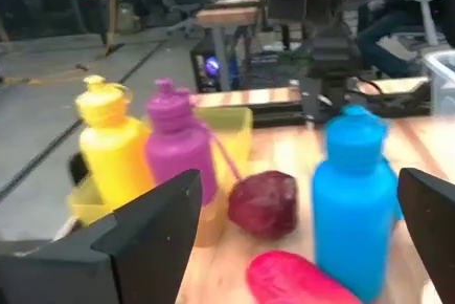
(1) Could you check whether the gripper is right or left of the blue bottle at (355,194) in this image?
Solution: left
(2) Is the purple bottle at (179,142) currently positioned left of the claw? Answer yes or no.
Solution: Yes.
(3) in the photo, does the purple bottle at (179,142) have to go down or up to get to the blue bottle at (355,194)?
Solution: down
